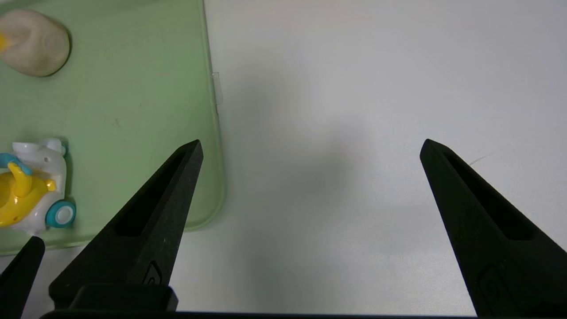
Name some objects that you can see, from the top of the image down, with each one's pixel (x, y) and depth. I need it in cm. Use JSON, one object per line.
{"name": "beige round object", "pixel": [36, 44], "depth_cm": 27.0}
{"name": "green tray", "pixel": [134, 87], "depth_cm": 28.2}
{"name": "yellow and white toy", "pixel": [32, 192], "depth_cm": 24.8}

